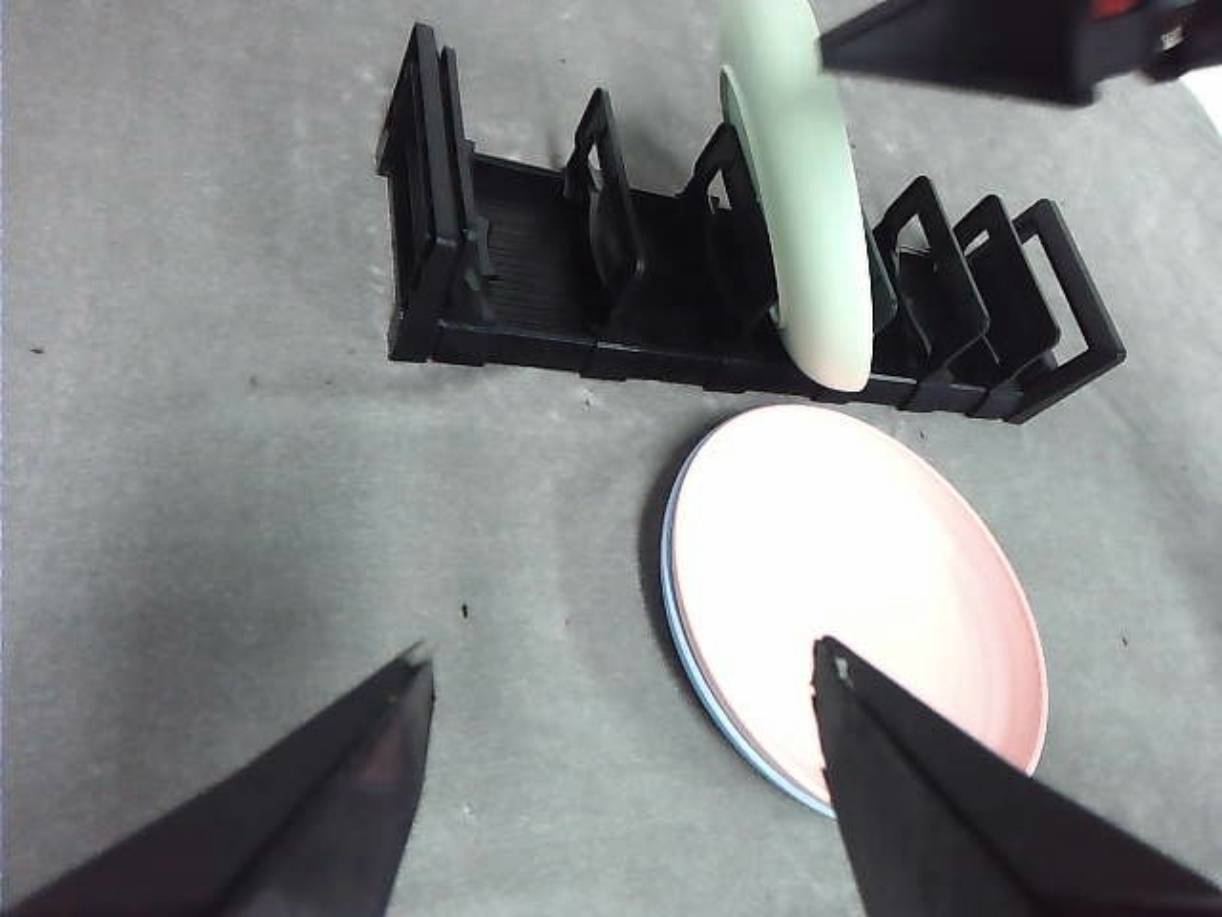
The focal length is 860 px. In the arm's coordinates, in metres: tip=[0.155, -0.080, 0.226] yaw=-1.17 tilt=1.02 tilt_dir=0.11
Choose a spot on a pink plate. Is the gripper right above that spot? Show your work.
Pink plate: at (860, 575)
Where the gripper would land: (362, 885)
Offset right in the picture ~ 0.220 m
Offset up in the picture ~ 0.151 m
Picture right, in the arm's axes = (cos(yaw), sin(yaw)) = (cos(-1.17), sin(-1.17)) = (0.390, -0.921)
Picture up, in the arm's axes = (-sin(yaw), cos(yaw)) = (0.921, 0.390)
Move = offset right * picture right + offset up * picture up = 0.220 * (0.390, -0.921) + 0.151 * (0.921, 0.390) = (0.225, -0.144) m
Target = tip + move = (0.155, -0.080) + (0.225, -0.144) = (0.380, -0.224) m
Length of the move = sqrt(0.225**2 + (-0.144)**2) = 0.267 m
Lined up (within 0.02 m)? 0.267 >= 0.02, so no
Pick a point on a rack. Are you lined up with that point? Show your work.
Rack: at (518, 268)
Where the gripper would land: (362, 885)
Offset right in the picture ~ 0.026 m
Offset up in the picture ~ 0.268 m
Picture right, in the arm's axes = (cos(yaw), sin(yaw)) = (cos(-1.17), sin(-1.17)) = (0.390, -0.921)
Picture up, in the arm's axes = (-sin(yaw), cos(yaw)) = (0.921, 0.390)
Move = offset right * picture right + offset up * picture up = 0.026 * (0.390, -0.921) + 0.268 * (0.921, 0.390) = (0.257, 0.081) m
Target = tip + move = (0.155, -0.080) + (0.257, 0.081) = (0.412, 0.001) m
Length of the move = sqrt(0.257**2 + 0.081**2) = 0.269 m
Lined up (within 0.02 m)? 0.269 >= 0.02, so no
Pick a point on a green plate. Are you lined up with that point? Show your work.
Green plate: at (802, 213)
Where the gripper would land: (362, 885)
Offset right in the picture ~ 0.106 m
Offset up in the picture ~ 0.223 m
Picture right, in the arm's axes = (cos(yaw), sin(yaw)) = (cos(-1.17), sin(-1.17)) = (0.390, -0.921)
Picture up, in the arm's axes = (-sin(yaw), cos(yaw)) = (0.921, 0.390)
Move = offset right * picture right + offset up * picture up = 0.106 * (0.390, -0.921) + 0.223 * (0.921, 0.390) = (0.247, -0.011) m
Target = tip + move = (0.155, -0.080) + (0.247, -0.011) = (0.402, -0.091) m
Length of the move = sqrt(0.247**2 + (-0.011)**2) = 0.247 m
Lined up (within 0.02 m)? 0.247 >= 0.02, so no
